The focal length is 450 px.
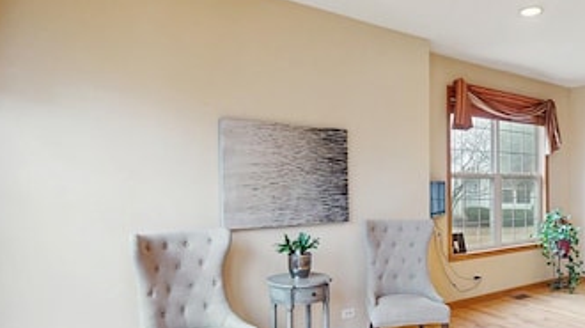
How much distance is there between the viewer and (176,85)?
2941 mm

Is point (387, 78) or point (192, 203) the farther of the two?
point (387, 78)

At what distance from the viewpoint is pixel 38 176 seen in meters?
2.61

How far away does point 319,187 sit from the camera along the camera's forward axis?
3.31 m

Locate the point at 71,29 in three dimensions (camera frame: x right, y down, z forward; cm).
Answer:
(-114, -71, 273)

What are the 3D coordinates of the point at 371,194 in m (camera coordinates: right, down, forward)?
(0.66, 0.25, 3.56)

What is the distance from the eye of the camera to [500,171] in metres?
4.88

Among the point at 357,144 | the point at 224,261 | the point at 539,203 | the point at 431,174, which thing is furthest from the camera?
the point at 539,203

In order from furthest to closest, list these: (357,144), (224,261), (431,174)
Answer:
(431,174), (357,144), (224,261)

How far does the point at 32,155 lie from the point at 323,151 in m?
1.71

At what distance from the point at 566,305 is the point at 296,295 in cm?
317

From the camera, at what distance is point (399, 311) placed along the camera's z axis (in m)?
2.90

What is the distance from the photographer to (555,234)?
15.6 ft

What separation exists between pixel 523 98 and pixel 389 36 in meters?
2.16

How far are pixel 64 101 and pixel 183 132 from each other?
610 millimetres

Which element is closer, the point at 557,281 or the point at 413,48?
the point at 413,48

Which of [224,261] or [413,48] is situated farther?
[413,48]

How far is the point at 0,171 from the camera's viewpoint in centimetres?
255

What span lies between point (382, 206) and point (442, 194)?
0.93 m

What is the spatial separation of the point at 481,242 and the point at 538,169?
4.51 feet

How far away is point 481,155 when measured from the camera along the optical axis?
476 cm

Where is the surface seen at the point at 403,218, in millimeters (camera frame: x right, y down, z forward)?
(948, 464, 3649)

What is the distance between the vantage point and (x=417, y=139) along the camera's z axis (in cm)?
382
